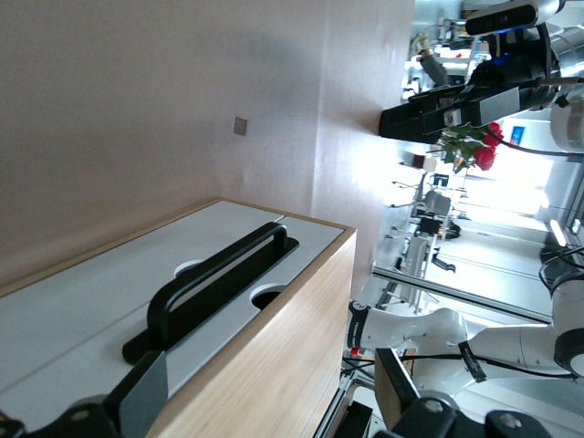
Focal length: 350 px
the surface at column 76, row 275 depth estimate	30.9 centimetres.
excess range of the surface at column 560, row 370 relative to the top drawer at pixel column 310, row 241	27.1 centimetres.
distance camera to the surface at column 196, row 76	41.9 centimetres.
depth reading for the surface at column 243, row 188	56.0 centimetres.
